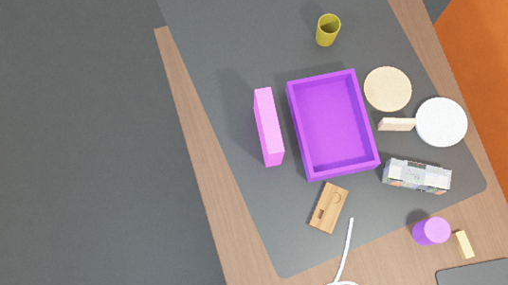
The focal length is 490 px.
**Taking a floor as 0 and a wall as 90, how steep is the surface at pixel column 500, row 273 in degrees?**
0

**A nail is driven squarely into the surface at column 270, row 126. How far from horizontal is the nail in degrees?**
90

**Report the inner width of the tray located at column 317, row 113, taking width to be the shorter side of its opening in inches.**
4.6

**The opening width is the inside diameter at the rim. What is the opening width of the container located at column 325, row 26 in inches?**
1.6

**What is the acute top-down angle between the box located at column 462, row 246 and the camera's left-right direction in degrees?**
71

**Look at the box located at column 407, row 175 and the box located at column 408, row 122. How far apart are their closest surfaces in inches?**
2.7

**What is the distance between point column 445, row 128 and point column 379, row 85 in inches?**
6.1

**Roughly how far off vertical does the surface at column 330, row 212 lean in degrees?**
90

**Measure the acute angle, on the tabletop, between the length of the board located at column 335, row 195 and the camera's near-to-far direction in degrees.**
20

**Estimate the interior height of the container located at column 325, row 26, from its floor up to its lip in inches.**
2.1

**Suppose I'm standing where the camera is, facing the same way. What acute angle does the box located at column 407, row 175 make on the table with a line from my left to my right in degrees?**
12

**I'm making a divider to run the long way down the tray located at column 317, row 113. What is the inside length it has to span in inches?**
7.1

